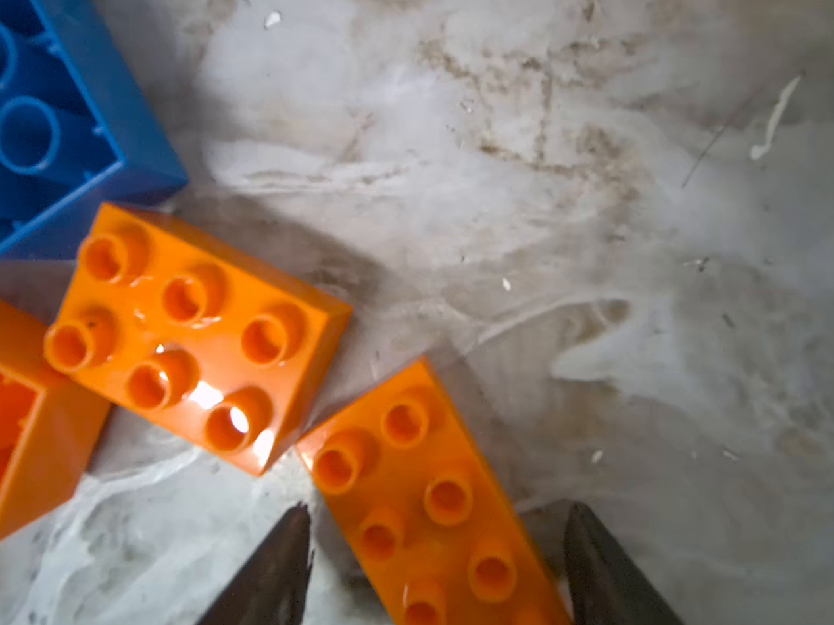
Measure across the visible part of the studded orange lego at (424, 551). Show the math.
Real size: about 3.3 cm
Edge pixels: (371, 582), (509, 502)
Size in pixels = sqrt((509 - 371)^2 + (582 - 502)^2) = 160 px
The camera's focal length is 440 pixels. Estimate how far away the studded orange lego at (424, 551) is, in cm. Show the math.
Distance from the camera = focal length * real size / size in pixels = 440 * 3.3 / 160 = 9.1 cm
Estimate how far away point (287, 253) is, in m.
0.10
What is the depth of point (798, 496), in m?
0.09
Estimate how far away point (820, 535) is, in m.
0.09
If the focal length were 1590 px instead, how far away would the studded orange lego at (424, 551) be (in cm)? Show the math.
Distance from the camera = focal length * real size / size in pixels = 1590 * 3.3 / 160 = 32.8 cm
